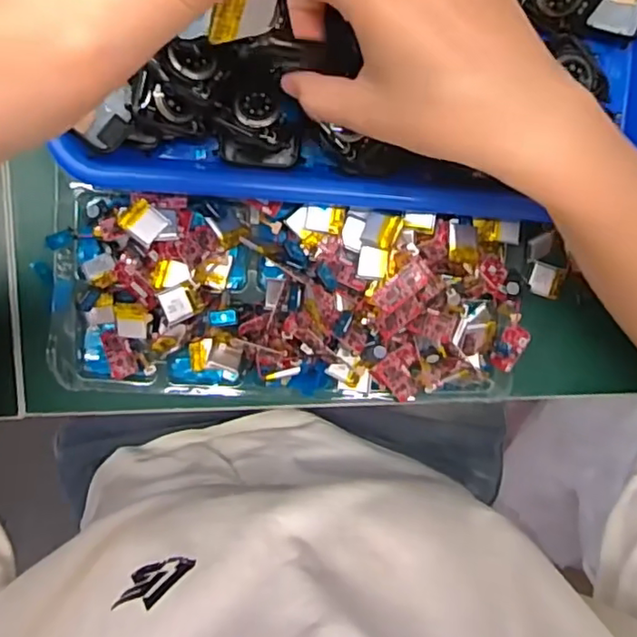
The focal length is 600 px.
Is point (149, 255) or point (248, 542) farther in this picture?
point (149, 255)

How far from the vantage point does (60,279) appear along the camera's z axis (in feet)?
1.075

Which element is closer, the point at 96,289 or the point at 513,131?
the point at 513,131

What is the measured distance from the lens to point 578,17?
0.320 meters

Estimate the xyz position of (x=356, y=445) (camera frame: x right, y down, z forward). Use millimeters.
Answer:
(31, 105, 502)

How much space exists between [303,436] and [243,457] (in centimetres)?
5.1

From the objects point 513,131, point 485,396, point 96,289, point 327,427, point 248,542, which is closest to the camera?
point 513,131

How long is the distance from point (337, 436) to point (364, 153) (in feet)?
0.875

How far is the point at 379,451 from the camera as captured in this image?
505 millimetres

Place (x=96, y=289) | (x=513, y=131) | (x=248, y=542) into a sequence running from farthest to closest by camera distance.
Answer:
(x=96, y=289)
(x=248, y=542)
(x=513, y=131)

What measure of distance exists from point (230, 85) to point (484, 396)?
0.227m

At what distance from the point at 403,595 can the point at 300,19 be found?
0.843 ft

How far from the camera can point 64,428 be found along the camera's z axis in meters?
0.562

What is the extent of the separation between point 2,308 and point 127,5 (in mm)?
265

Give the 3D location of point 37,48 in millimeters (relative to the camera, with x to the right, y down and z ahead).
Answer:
(-56, -54, 121)

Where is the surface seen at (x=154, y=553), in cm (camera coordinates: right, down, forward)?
(-7.7, 11.0, 28.4)

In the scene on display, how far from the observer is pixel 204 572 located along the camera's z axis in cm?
26.9

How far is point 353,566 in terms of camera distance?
0.287 meters

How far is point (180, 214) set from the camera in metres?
0.323

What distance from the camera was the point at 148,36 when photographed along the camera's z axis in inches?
5.01

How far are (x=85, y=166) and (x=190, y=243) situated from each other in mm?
62

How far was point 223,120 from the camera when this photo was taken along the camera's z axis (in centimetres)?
30.3
